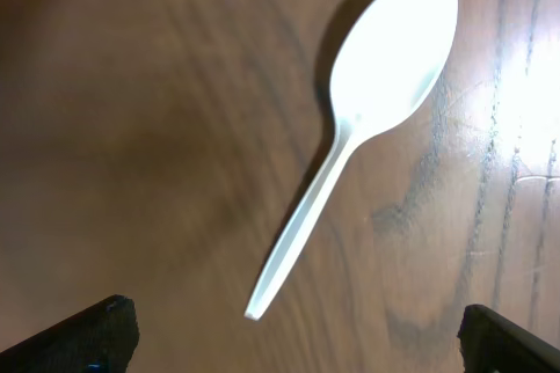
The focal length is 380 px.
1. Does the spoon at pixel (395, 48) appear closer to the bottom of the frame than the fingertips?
No.
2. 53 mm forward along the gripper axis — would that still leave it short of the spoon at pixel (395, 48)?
yes
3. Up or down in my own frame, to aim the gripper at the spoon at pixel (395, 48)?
It's up in the gripper's frame.
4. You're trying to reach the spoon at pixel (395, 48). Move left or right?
The answer is right.
